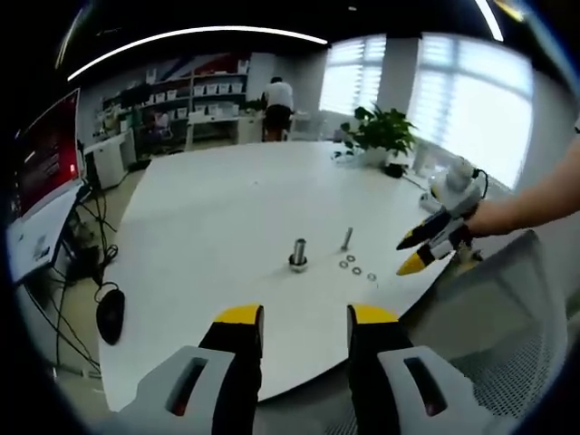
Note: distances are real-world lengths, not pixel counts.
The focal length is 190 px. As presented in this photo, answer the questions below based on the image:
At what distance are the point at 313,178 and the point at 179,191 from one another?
0.493 meters

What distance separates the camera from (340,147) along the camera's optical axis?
1.285 m

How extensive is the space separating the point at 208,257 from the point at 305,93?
474.3 centimetres

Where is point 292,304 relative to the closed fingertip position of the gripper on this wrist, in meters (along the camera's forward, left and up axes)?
(0.171, 0.014, -0.087)

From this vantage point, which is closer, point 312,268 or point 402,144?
point 312,268

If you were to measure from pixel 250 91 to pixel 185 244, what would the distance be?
5009 mm

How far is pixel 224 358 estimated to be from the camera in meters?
0.055

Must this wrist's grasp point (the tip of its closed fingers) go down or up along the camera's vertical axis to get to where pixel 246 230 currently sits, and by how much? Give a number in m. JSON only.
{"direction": "up", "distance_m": 0.029}

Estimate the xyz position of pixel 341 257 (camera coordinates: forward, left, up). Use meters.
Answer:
(0.399, -0.083, -0.077)

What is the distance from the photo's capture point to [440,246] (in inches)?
9.03

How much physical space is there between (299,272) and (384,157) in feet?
2.917

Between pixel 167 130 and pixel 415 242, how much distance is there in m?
4.857

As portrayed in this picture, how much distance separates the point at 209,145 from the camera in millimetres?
3418

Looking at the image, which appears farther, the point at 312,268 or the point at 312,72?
the point at 312,72

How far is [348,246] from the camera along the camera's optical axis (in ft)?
1.411

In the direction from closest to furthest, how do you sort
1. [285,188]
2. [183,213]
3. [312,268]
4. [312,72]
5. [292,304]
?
[292,304] < [312,268] < [183,213] < [285,188] < [312,72]

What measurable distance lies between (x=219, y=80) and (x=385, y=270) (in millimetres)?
5196

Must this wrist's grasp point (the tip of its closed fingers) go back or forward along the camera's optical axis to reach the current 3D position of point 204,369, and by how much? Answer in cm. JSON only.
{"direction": "back", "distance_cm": 7.7}

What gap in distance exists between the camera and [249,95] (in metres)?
4.011

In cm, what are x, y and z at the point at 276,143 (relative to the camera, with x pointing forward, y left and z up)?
(116.6, 16.4, 50.3)

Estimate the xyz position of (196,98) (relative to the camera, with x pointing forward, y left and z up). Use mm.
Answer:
(3444, 2587, 3003)

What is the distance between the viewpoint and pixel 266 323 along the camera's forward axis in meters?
0.262

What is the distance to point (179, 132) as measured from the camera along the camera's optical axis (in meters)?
3.611

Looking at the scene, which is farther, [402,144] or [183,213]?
[402,144]

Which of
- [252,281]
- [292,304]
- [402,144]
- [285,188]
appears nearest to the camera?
[292,304]

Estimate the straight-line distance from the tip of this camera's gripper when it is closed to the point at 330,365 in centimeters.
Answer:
18.3

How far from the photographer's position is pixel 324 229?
1.547 ft
